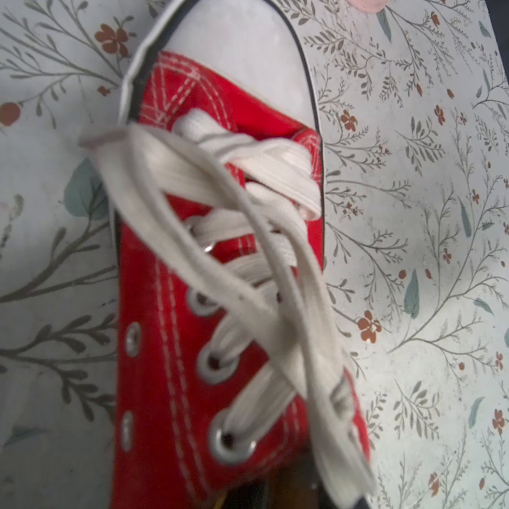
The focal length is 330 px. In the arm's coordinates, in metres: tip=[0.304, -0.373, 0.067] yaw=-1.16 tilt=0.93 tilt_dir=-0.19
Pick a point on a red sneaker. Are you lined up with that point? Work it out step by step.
Red sneaker: pixel (226, 217)
Where the gripper would land if lowered straight down: (219, 420)
Gap right in the image: about -0.029 m (measured parallel to the ground, though from here the point appears right of the landing spot)
Gap up in the image: about 0.056 m
Image right, in the arm's axes = (cos(yaw), sin(yaw)) = (cos(-1.16), sin(-1.16)) = (0.399, -0.917)
Image up, in the arm's axes = (-sin(yaw), cos(yaw)) = (0.917, 0.399)
Move = gap right * image right + gap up * image up = -0.029 * (0.399, -0.917) + 0.056 * (0.917, 0.399) = (0.040, 0.049) m
Goal = tip + move = (0.304, -0.373) + (0.040, 0.049) = (0.344, -0.324) m
Distance to move = sqrt(0.040^2 + 0.049^2) = 0.063 m
Lined up (within 0.02 m)? 0.063 >= 0.02, so no
